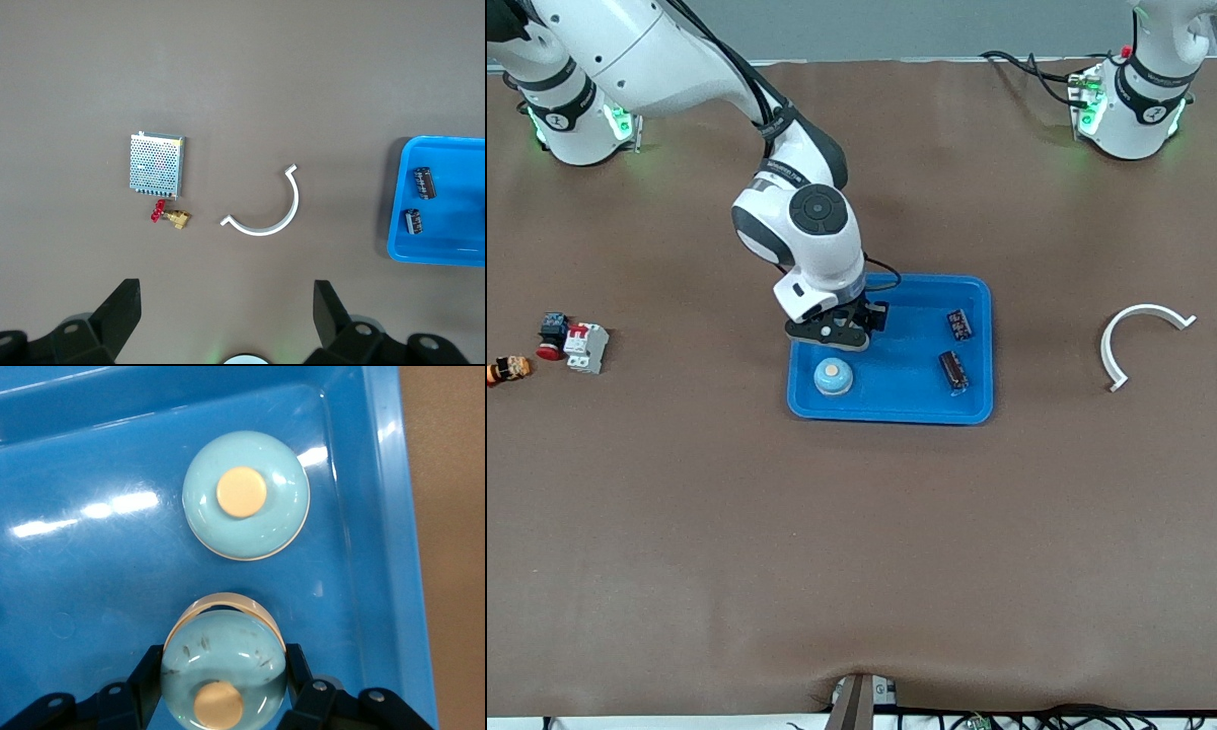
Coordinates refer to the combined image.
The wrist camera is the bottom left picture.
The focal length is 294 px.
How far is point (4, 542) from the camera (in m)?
0.17
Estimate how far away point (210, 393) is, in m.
0.15
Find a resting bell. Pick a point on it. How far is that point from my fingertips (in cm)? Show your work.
Where the fingertips would meet: at (224, 655), depth ≈ 16.4 cm
Resting bell: at (247, 495), depth ≈ 11.5 cm
Ahead = object depth − fingertip depth = 11.5 − 16.4 = -4.9 cm
Right of the fingertips ≈ 1.2 cm
Down from the fingertips ≈ -8.1 cm
Straight-line distance = √(ahead² + right² + down²) = √((-4.9)² + 1.2² + (-8.1)²) = 9.5 cm
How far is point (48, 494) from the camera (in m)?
0.17
